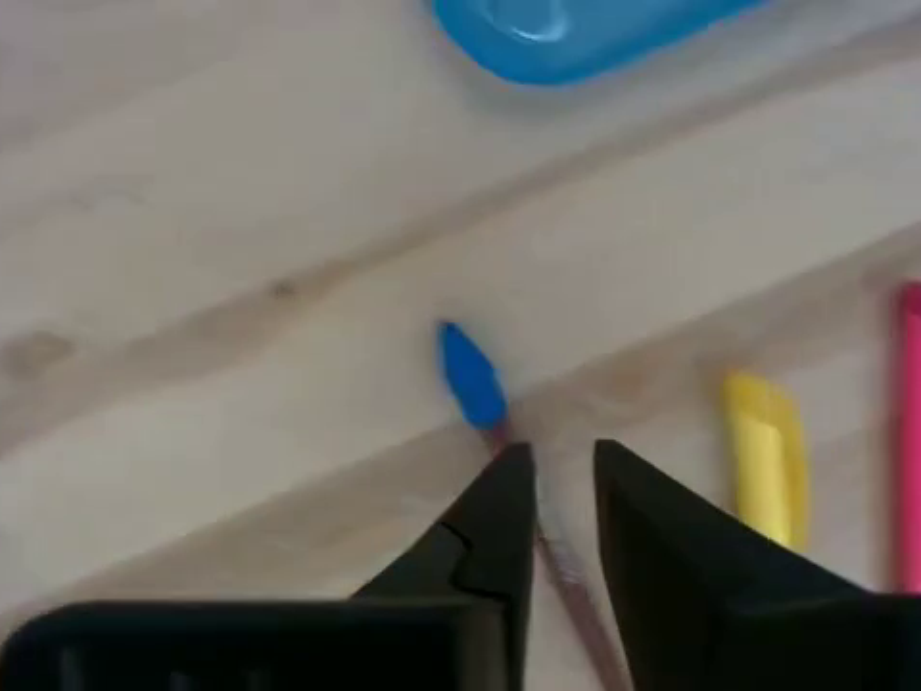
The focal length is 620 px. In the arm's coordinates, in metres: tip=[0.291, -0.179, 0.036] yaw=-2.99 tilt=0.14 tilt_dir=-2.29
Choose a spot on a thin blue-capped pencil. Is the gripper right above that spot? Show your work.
Thin blue-capped pencil: at (476, 377)
Where the gripper would land: (520, 386)
Gap right in the picture ≈ -0.011 m
Gap up in the picture ≈ 0.004 m
Picture right, in the arm's axes = (cos(yaw), sin(yaw)) = (cos(-2.99), sin(-2.99)) = (-0.989, -0.151)
Picture up, in the arm's axes = (-sin(yaw), cos(yaw)) = (0.151, -0.989)
Move = gap right × picture right + gap up × picture up = -0.011 × (-0.989, -0.151) + 0.004 × (0.151, -0.989) = (0.011, -0.002) m
Goal = tip + move = (0.291, -0.179) + (0.011, -0.002) = (0.302, -0.181) m
Length of the move = √(0.011² + (-0.002)²) = 0.011 m
Lined up (within 0.02 m)? 0.011 < 0.02, so yes
